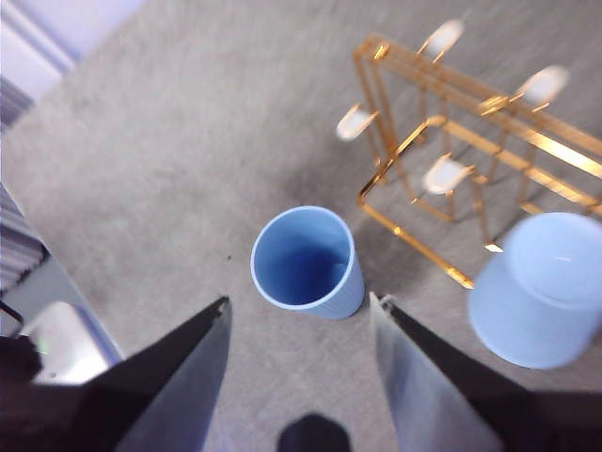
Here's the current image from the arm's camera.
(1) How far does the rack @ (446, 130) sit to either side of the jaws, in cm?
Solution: 14.4 cm right.
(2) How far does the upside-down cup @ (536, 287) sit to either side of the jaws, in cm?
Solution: 12.0 cm right.
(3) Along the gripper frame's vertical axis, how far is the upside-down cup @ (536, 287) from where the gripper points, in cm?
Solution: 4.0 cm down.
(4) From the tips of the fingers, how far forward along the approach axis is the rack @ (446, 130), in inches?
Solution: 13.6 in.
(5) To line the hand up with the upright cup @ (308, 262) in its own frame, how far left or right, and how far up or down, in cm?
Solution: 0.1 cm left / 10.9 cm down.
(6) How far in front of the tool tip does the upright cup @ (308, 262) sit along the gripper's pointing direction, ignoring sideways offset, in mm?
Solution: 263 mm.
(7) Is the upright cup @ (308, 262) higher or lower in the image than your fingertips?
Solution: Higher.
